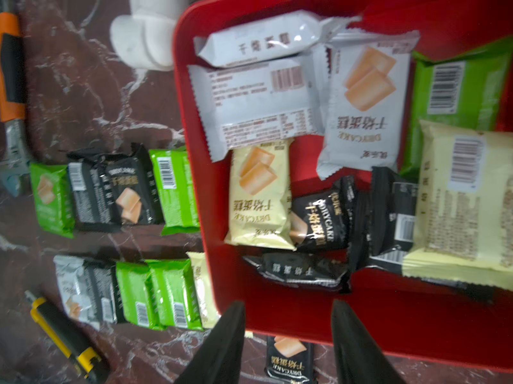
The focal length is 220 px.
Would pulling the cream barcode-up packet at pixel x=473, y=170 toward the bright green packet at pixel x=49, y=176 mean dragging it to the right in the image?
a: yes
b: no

b: no

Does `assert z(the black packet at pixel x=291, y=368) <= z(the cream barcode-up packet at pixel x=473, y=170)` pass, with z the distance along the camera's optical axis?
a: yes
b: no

b: no

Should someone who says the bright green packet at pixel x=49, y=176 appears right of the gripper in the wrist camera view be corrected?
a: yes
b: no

a: yes

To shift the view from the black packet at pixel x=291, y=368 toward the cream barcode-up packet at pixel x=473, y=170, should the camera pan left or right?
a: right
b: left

a: right

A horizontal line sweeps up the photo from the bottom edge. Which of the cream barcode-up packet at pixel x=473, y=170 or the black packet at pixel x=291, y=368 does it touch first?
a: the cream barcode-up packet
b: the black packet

b: the black packet

